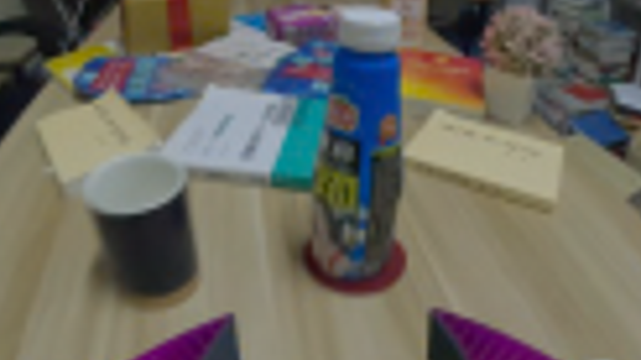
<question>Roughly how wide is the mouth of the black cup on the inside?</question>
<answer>6.9 centimeters</answer>
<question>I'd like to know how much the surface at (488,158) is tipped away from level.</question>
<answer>1°</answer>
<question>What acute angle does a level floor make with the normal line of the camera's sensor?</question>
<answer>34°</answer>
